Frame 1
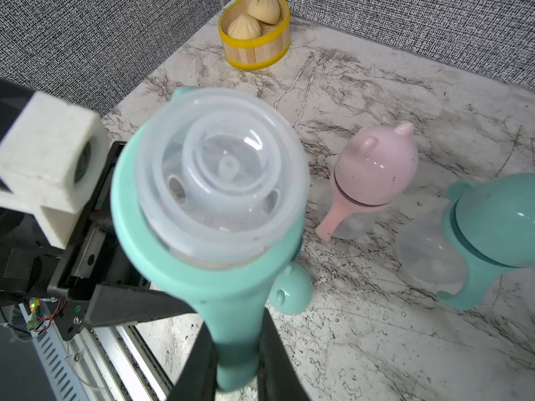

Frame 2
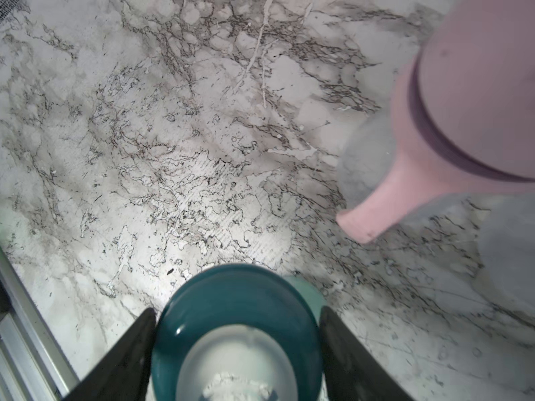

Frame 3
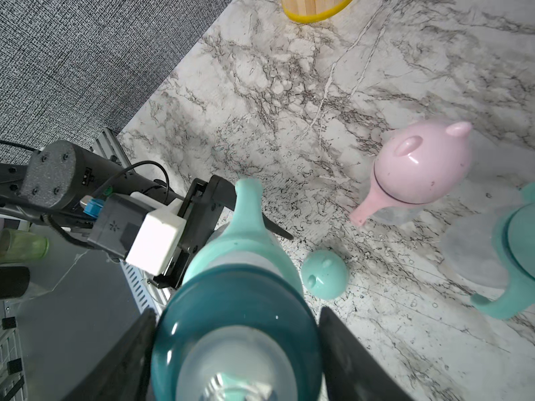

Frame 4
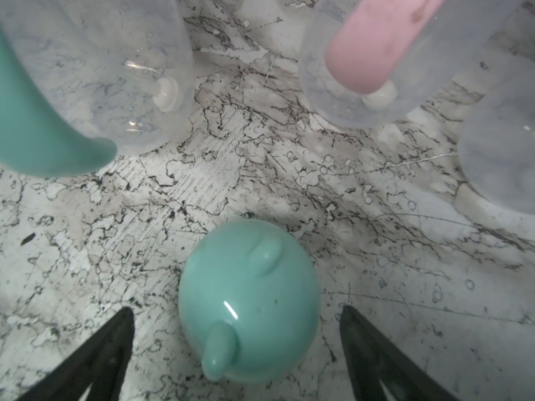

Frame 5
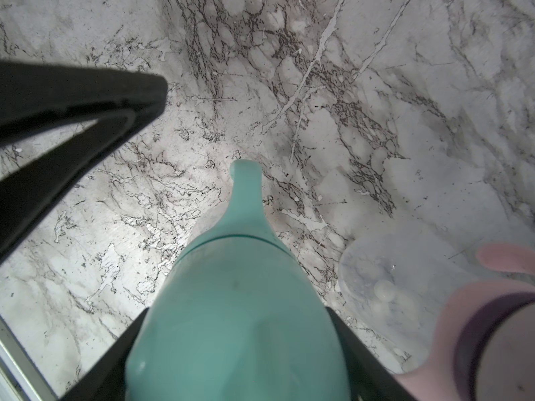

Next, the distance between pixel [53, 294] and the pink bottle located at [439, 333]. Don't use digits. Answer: thirty-one centimetres
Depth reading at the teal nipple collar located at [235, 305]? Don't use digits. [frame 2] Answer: eight centimetres
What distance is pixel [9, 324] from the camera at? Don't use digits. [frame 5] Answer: nineteen centimetres
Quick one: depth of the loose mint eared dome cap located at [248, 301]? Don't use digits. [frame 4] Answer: eight centimetres
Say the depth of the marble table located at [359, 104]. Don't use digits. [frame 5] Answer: twenty-four centimetres
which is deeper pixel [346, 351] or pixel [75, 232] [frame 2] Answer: pixel [75, 232]
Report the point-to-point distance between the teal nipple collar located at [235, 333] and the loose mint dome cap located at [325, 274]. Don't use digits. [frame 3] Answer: twenty-seven centimetres
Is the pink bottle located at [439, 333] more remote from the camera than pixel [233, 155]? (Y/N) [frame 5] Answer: N
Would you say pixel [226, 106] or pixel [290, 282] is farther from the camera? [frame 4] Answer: pixel [226, 106]
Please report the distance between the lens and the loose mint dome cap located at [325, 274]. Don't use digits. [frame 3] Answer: thirty-three centimetres
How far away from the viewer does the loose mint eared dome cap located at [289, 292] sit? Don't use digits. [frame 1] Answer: thirty centimetres
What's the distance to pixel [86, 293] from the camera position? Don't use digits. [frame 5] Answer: twenty centimetres
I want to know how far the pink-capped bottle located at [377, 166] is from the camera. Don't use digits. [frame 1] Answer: twenty-one centimetres
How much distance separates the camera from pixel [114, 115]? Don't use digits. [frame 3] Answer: sixty-one centimetres
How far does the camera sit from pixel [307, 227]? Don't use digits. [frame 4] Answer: fourteen centimetres
